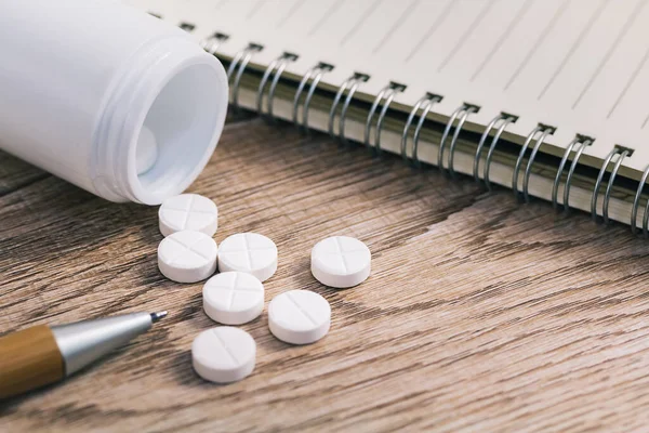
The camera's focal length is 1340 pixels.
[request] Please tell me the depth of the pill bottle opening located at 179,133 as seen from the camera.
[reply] 9.0in.
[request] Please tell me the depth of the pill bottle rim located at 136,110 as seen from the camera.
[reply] 8.0in.
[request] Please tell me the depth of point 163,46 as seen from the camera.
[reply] 8.2in.
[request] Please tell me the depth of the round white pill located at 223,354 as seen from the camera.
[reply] 7.6in.
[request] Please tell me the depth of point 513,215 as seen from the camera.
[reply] 8.9in.
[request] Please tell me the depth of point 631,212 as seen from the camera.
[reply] 8.6in.
